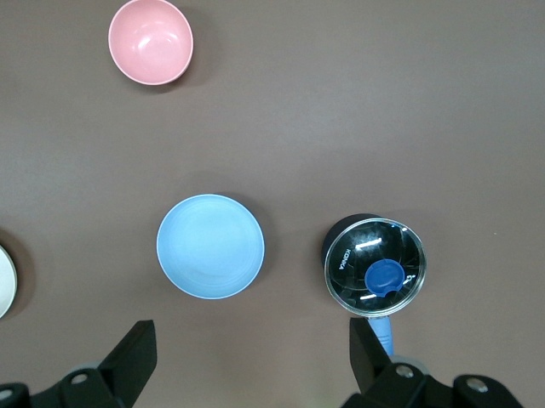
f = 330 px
hand lateral shift for the blue plate at x=211, y=246:
left 9.7 centimeters
forward gap from the fingertips along the gripper's pointing direction to the blue plate at x=211, y=246:
41.7 centimeters
